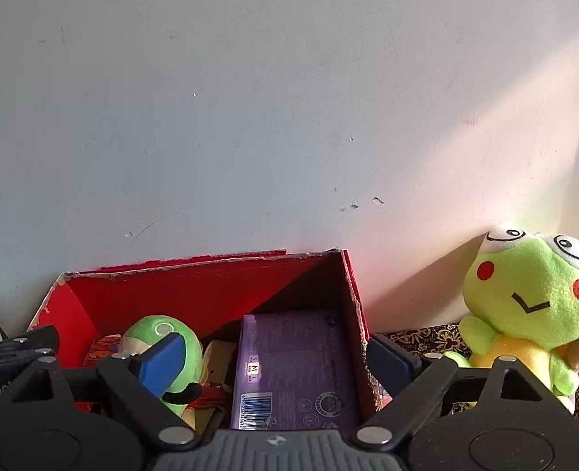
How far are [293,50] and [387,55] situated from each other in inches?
2.82

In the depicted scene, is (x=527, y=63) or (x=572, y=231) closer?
(x=527, y=63)

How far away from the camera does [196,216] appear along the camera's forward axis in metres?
0.280

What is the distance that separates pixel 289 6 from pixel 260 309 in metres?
0.263

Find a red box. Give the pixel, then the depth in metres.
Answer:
(205, 291), 0.302 metres

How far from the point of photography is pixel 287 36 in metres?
0.216

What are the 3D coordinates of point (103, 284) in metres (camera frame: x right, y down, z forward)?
(-0.183, 0.046, 0.295)

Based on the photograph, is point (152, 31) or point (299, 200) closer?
point (152, 31)

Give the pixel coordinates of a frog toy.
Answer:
(526, 309)

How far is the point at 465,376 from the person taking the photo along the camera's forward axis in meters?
0.078

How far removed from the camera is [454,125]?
254 mm

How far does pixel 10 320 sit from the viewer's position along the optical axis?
0.323 m

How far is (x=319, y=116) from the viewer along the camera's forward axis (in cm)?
24.7

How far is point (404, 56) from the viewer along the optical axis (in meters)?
0.226

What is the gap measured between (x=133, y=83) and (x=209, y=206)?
12.1 centimetres

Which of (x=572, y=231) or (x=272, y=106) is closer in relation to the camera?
(x=272, y=106)

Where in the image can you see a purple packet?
(293, 368)

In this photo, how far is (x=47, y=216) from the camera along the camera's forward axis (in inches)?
10.45

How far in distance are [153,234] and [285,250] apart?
4.70 inches

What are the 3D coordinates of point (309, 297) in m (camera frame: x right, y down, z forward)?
(0.019, 0.057, 0.309)
